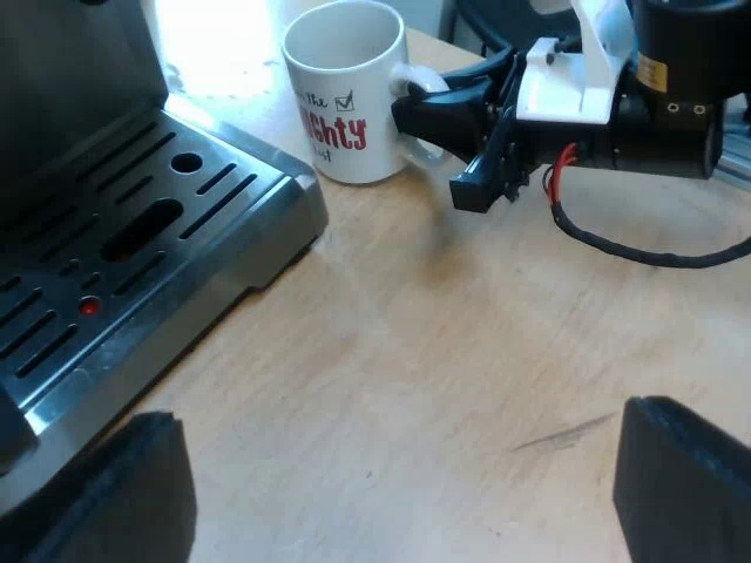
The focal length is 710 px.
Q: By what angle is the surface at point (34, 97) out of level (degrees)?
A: 90
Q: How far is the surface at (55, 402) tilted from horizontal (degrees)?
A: 22
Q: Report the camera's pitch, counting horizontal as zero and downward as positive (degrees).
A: 49
